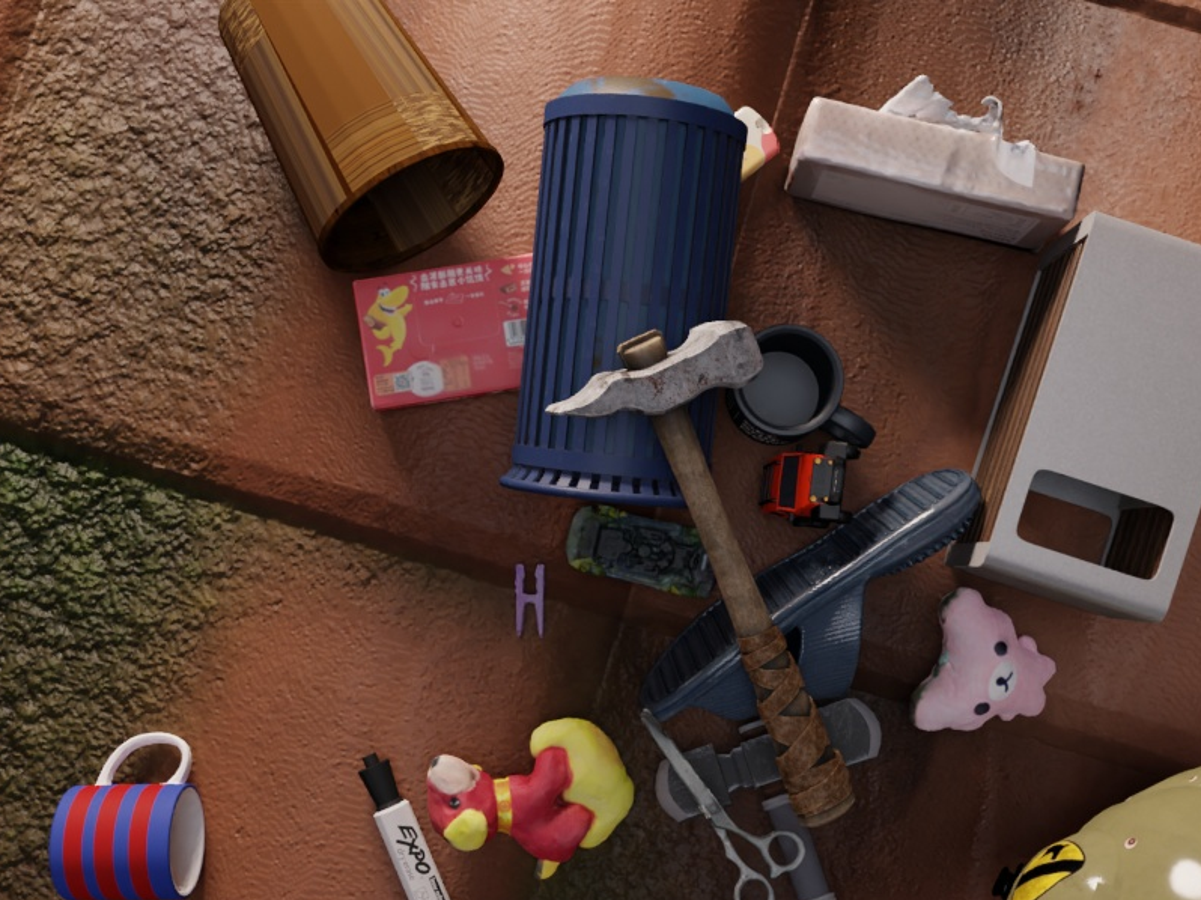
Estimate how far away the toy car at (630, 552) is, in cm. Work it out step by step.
Opposite edges: (566, 536), (712, 573)
Actual size ≈ 10.2 cm
Apparent size = √((712 − 566)² + (573 − 536)²) = 151 px
Focal length ≈ 1380 px
Depth = focal length × actual size ÷ apparent size = 1380 × 10.2 ÷ 151 = 93.2 cm
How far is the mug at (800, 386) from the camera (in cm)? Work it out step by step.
Opposite edges: (735, 424), (870, 424)
Actual size ≈ 9.0 cm
Apparent size = 870 − 735 = 135 px
Depth = focal length × actual size ÷ apparent size = 1380 × 9.0 ÷ 135 = 92.0 cm
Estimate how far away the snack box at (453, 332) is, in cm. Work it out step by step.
Opposite edges: (360, 345), (526, 320)
Actual size ≈ 11.4 cm
Apparent size = √((526 − 360)² + (345 − 320)²) = 168 px
Depth = focal length × actual size ÷ apparent size = 1380 × 11.4 ÷ 168 = 93.6 cm
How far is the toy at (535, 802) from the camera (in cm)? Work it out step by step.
Opposite edges: (426, 798), (634, 798)
Actual size ≈ 13.9 cm
Apparent size = 634 − 426 = 208 px
Depth = focal length × actual size ÷ apparent size = 1380 × 13.9 ÷ 208 = 92.2 cm
